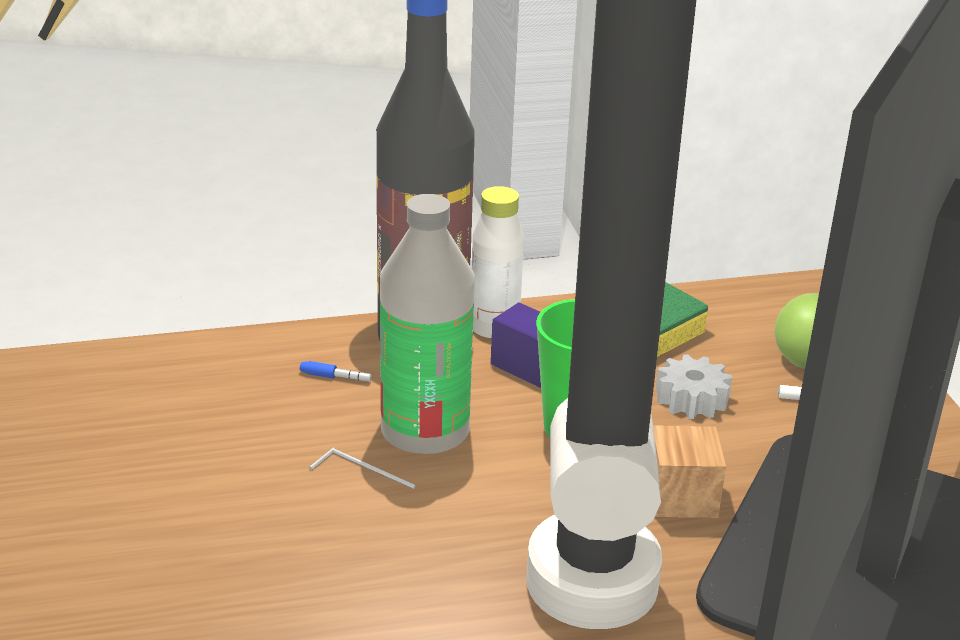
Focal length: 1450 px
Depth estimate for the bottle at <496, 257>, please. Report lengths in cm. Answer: 117.0cm.
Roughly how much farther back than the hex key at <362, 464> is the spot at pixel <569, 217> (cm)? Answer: 189.2cm.
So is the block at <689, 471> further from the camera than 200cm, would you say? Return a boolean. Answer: False
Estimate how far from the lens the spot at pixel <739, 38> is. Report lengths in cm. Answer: 246.7cm.
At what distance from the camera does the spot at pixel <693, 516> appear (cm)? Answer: 102.5cm.
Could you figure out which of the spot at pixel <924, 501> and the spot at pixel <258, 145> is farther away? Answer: The spot at pixel <258, 145>.
